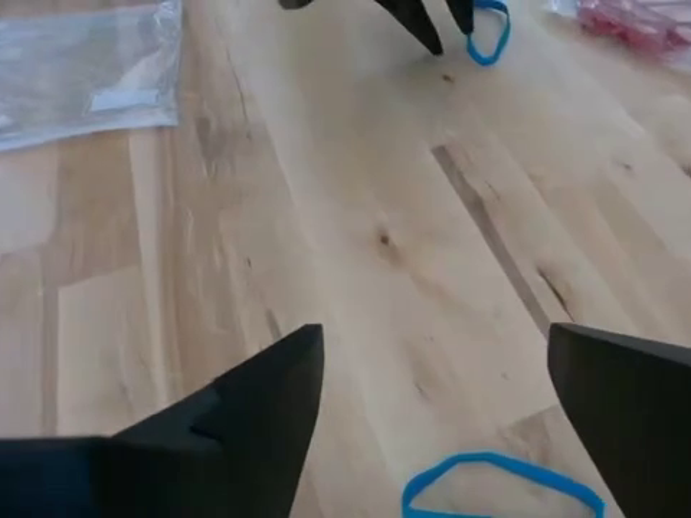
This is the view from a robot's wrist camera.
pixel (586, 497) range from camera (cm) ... 17.3
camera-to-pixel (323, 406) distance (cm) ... 20.7
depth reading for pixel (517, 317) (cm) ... 21.8
